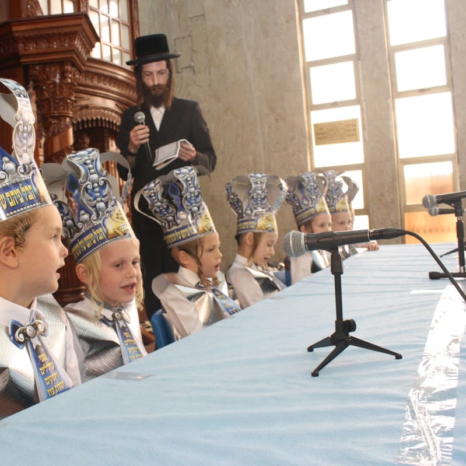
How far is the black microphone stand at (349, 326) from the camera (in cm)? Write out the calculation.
Opposite edges: (336, 249), (313, 376)
Actual size ~ 31.6 cm
Size in the image = sqrt((336 - 313)**2 + (376 - 249)**2) = 129 px
Focal length ~ 570 px
Distance from the camera = focal length * actual size / size in the image = 570 * 31.6 / 129 = 139.6 cm
